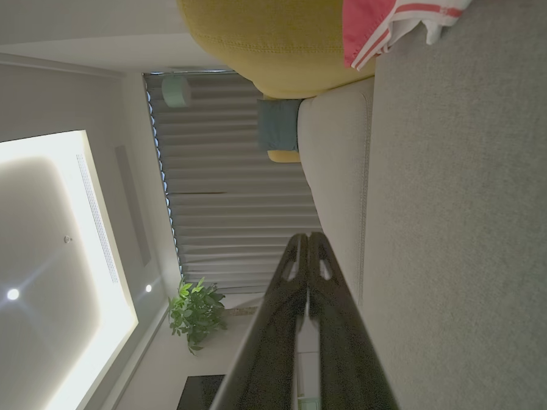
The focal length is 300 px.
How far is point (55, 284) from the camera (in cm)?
241.1
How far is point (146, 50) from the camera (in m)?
2.093
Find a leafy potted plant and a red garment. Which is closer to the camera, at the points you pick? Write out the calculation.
Leafy potted plant: pixel (196, 311), depth ~ 351.1 cm
Red garment: pixel (439, 3), depth ~ 15.2 cm
Depths: 15.2 < 351.1
Answer: red garment
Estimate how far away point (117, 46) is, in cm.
190.3
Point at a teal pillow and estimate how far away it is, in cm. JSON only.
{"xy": [279, 141], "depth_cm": 279.3}
